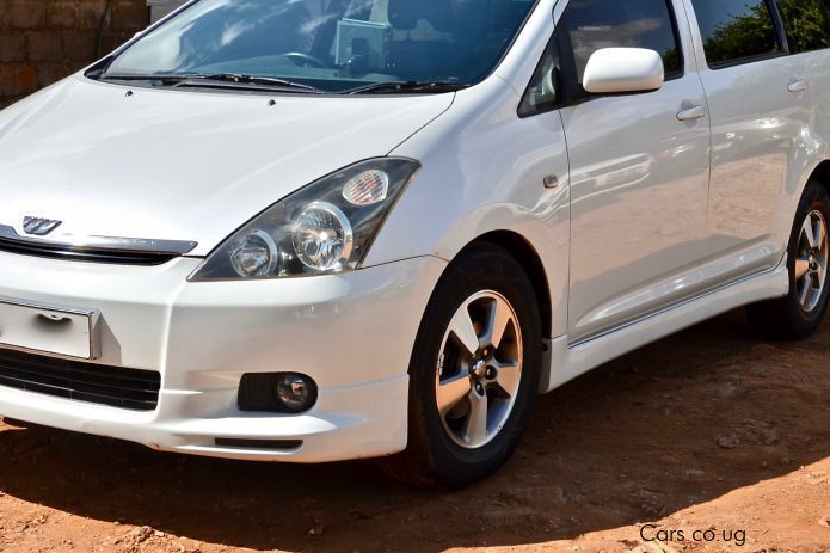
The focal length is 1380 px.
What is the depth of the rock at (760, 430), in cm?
480.9
